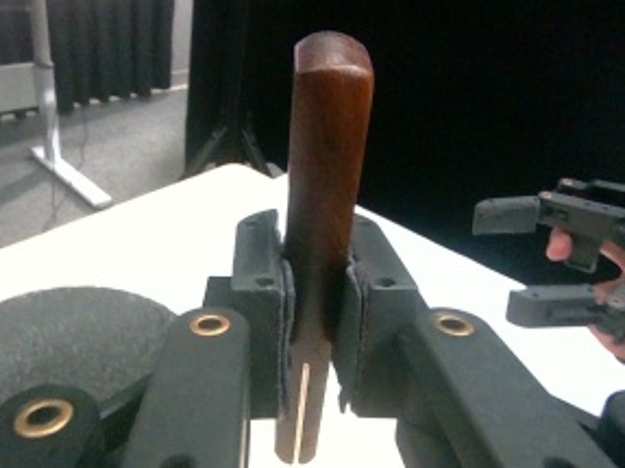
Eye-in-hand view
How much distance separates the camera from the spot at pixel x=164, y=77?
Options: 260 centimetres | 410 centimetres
260 centimetres
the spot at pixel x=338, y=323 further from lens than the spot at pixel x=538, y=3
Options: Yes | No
No
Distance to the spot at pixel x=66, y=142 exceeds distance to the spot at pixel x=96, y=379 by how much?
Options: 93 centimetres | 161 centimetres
161 centimetres
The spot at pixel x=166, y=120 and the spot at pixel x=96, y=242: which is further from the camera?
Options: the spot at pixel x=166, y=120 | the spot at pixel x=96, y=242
the spot at pixel x=166, y=120
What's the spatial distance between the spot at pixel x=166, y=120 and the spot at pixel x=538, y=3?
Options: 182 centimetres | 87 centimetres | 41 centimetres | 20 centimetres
182 centimetres
